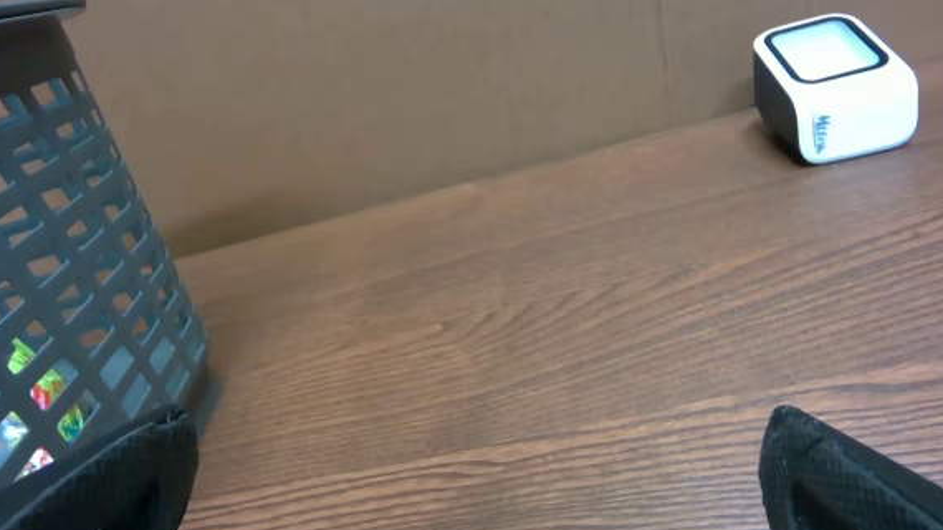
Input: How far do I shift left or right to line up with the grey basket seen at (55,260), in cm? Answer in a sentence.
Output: The lateral shift required before the jaws line up with the grey basket seen at (55,260) is 22.5 centimeters left.
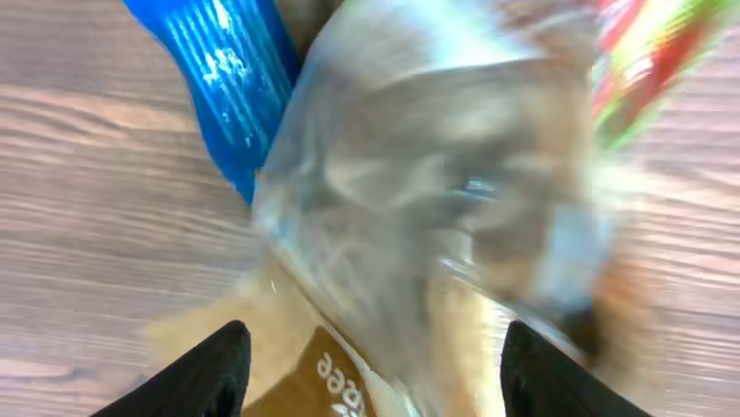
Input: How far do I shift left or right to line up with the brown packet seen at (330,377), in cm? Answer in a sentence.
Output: The lateral shift required before the jaws line up with the brown packet seen at (330,377) is 1.5 centimeters left.
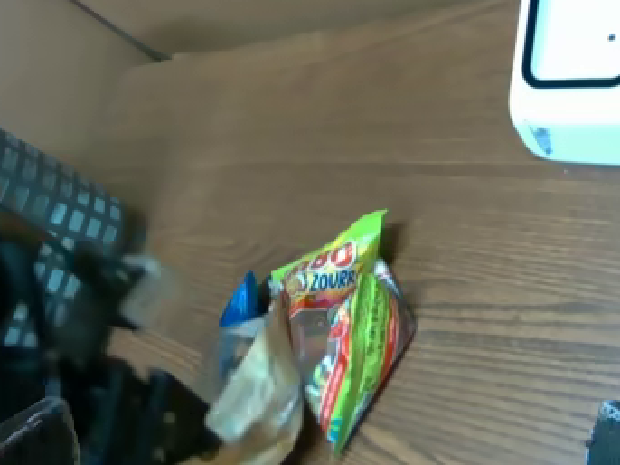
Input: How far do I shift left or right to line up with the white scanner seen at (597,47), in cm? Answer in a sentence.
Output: The lateral shift required before the jaws line up with the white scanner seen at (597,47) is 15.7 centimeters right.
